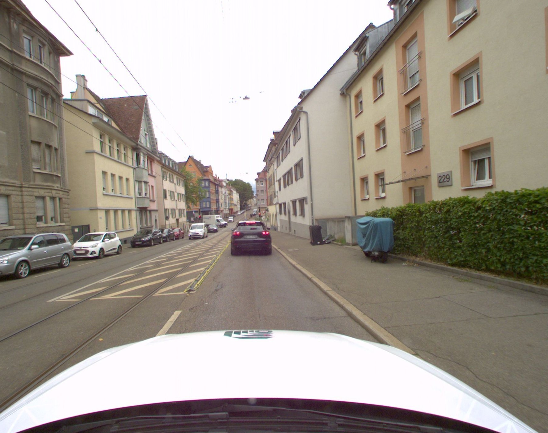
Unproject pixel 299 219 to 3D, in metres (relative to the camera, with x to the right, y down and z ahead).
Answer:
(1.91, 0.25, 24.59)

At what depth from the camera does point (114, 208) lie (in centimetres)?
2554

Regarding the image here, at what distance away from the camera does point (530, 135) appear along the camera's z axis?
27.3 feet

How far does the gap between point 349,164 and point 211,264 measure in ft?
45.2

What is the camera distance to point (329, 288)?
661cm

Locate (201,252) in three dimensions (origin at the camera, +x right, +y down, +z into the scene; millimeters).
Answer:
(-4164, 2025, 16446)

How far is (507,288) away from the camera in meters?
5.64

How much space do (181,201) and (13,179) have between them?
4007 centimetres

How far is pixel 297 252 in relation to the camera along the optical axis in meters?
14.1

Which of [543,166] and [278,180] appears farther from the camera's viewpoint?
[278,180]

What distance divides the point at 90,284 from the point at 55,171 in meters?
14.1

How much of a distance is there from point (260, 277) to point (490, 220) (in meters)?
5.32

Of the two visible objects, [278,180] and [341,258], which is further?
[278,180]

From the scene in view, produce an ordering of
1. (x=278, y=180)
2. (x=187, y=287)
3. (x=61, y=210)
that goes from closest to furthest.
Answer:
(x=187, y=287), (x=61, y=210), (x=278, y=180)

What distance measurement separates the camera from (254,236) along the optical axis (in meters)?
13.4

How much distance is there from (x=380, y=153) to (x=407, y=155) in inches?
105

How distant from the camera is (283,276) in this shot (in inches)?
336

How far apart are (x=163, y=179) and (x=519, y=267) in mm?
43189

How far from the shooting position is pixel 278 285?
24.1ft

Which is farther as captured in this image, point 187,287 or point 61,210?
point 61,210

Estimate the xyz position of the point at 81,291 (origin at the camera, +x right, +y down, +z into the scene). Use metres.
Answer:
(-5.04, 1.93, 7.28)

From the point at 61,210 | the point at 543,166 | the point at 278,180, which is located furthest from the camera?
the point at 278,180

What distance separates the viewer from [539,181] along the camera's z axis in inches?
322
